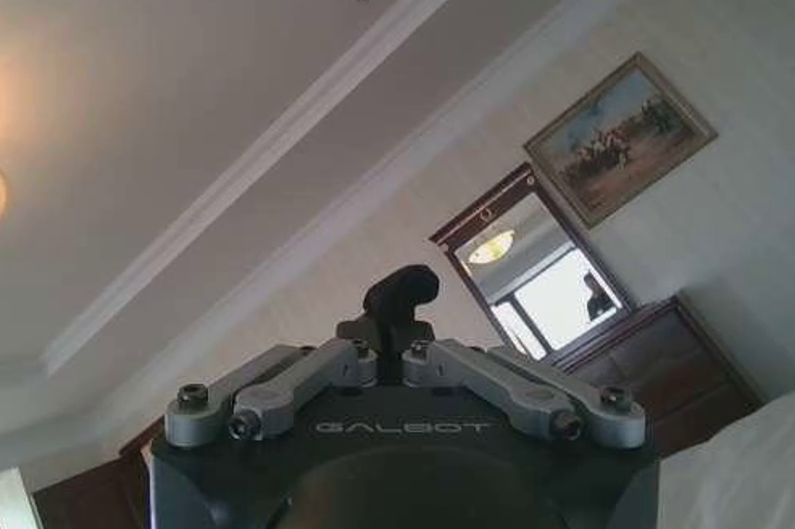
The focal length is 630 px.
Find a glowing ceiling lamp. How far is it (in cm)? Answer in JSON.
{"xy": [495, 247], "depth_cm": 366.4}
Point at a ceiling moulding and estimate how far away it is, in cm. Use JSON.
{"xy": [137, 400], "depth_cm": 481.9}
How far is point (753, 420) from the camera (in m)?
1.338
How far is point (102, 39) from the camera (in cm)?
221.2
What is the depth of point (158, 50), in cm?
240.2
